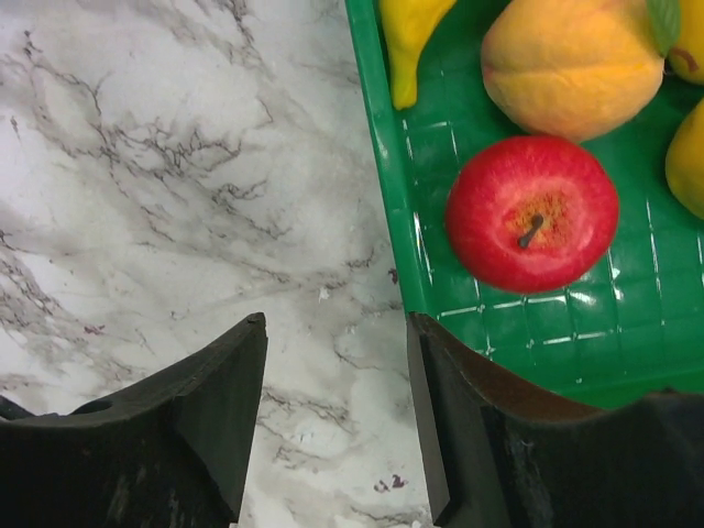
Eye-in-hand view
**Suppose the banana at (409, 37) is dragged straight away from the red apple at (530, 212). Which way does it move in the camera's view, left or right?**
left

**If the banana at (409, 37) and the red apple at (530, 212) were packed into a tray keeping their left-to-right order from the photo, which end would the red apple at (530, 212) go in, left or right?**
right

